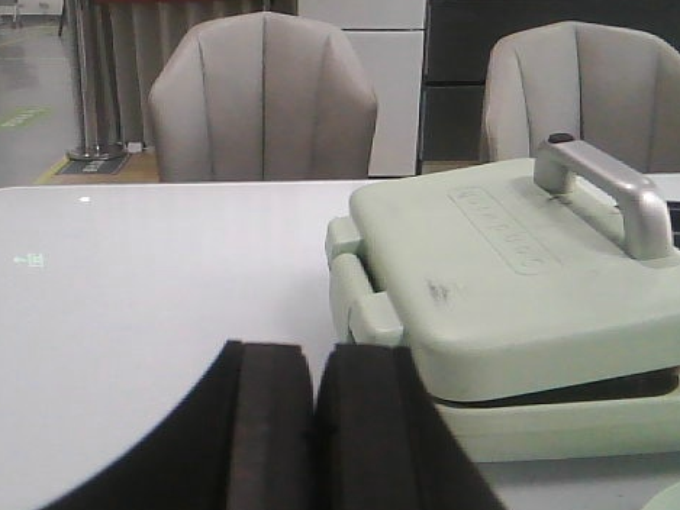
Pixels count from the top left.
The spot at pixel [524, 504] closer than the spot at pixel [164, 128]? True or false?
True.
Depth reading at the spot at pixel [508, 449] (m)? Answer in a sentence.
Seen from the camera, the spot at pixel [508, 449] lies at a depth of 0.371 m.
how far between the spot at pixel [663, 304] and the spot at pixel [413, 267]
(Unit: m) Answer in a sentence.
The estimated distance from the spot at pixel [413, 267] to the spot at pixel [663, 304] is 0.133 m.
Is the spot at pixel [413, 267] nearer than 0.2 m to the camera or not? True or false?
False.
